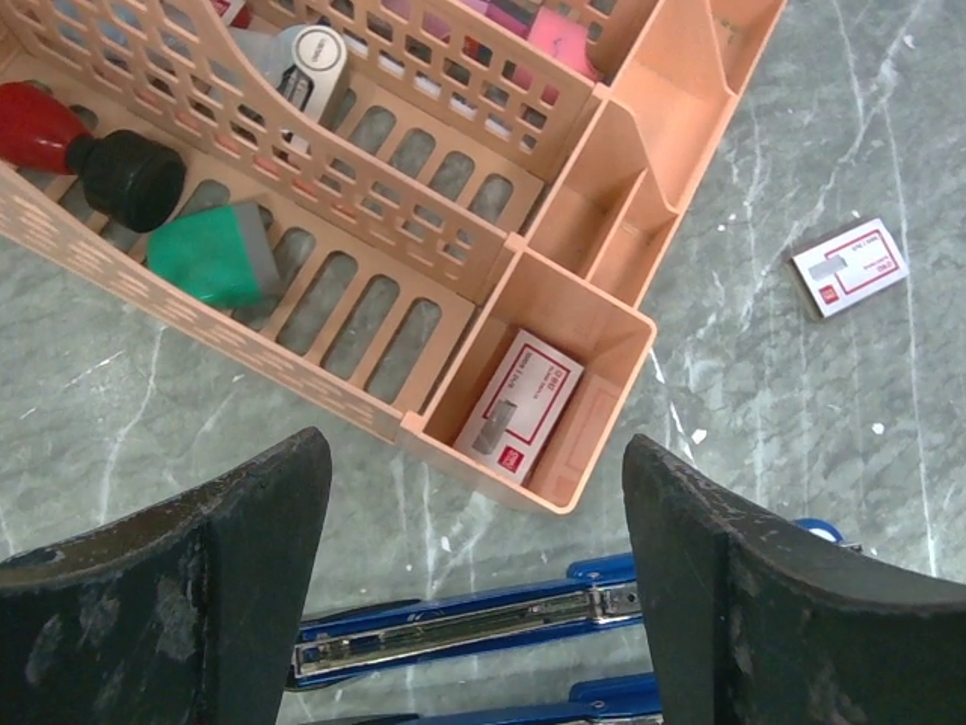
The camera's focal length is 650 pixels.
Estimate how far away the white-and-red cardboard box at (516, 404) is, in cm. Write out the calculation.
Real size ≈ 3.7 cm
Endpoints: (486, 387), (553, 425)
Size in pixels = √((553 - 486)² + (425 - 387)²) = 77 px
Distance = focal length · real size / size in pixels = 650 · 3.7 / 77 = 31.2 cm
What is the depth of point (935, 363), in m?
0.39
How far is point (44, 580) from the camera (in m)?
0.06
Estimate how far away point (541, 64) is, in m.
0.27
